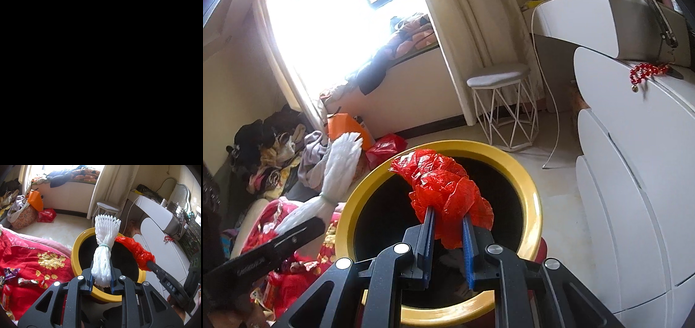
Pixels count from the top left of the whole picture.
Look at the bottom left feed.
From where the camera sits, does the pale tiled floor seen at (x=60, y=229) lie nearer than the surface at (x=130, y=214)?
yes

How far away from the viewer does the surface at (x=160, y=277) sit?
4.3 inches

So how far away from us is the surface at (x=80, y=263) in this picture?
7.8 inches

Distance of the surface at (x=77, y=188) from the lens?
37.6 inches

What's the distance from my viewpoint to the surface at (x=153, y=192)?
28.6 inches

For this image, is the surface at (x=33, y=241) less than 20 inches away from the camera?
yes

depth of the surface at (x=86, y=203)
46.5 inches

